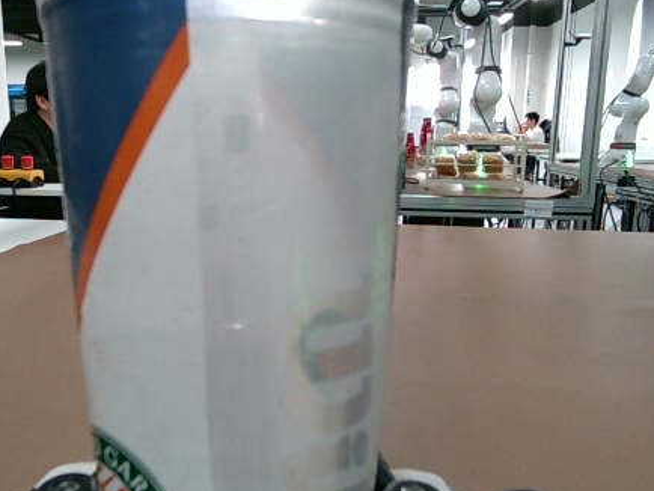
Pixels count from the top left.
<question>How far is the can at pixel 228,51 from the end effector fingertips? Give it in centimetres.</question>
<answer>12.1</answer>
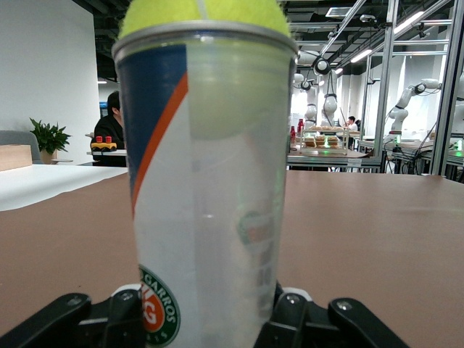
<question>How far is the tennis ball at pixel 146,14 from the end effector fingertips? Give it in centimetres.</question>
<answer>14.0</answer>
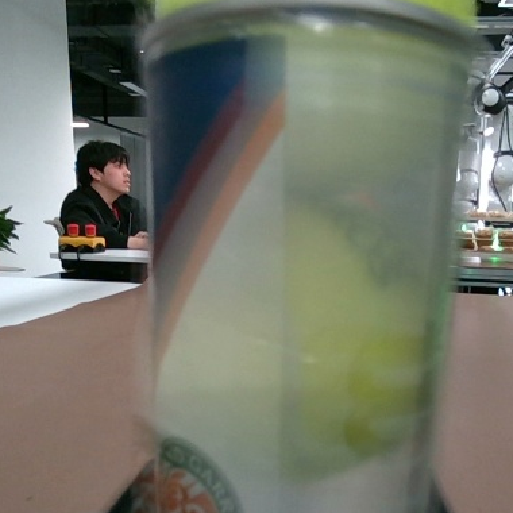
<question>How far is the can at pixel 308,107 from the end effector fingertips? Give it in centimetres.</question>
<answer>12.6</answer>
